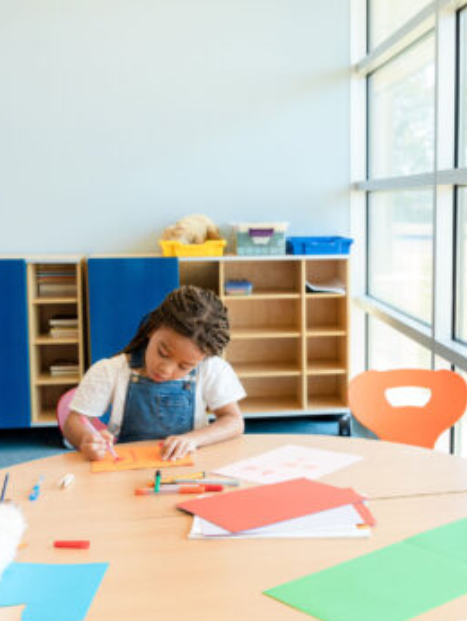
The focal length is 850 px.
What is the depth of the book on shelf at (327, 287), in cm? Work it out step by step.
Edge pixels: (304, 285), (345, 288)
Physical size across the line of sight ≈ 25.3 cm
Size in the image = √((345 − 304)² + (288 − 285)²) = 41 px
Depth = focal length × physical size / size in the image = 850 × 25.3 / 41 = 524.5 cm
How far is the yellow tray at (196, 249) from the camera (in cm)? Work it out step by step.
Edge pixels: (160, 249), (225, 248)
Physical size across the line of sight ≈ 38.4 cm
Size in the image = √((225 − 160)² + (249 − 248)²) = 65 px
Depth = focal length × physical size / size in the image = 850 × 38.4 / 65 = 502.2 cm
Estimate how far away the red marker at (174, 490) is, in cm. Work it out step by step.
Edge pixels: (135, 490), (224, 488)
Physical size across the line of sight ≈ 20.5 cm
Size in the image = √((224 − 135)² + (490 − 488)²) = 89 px
Depth = focal length × physical size / size in the image = 850 × 20.5 / 89 = 195.8 cm
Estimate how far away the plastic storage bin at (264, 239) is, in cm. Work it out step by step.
Edge pixels: (234, 239), (286, 239)
Physical size across the line of sight ≈ 31.8 cm
Size in the image = 286 − 234 = 52 px
Depth = focal length × physical size / size in the image = 850 × 31.8 / 52 = 519.8 cm
